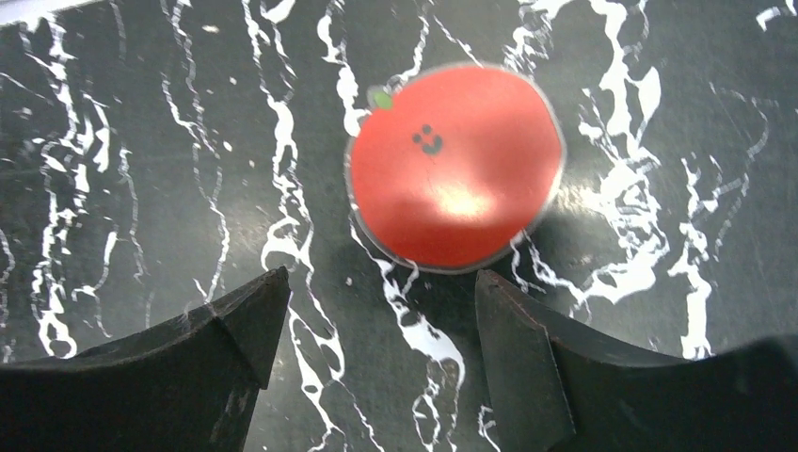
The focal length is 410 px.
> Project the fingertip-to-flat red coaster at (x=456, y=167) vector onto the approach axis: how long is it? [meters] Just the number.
0.043
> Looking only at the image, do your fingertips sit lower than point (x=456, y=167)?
yes
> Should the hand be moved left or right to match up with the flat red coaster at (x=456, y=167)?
right
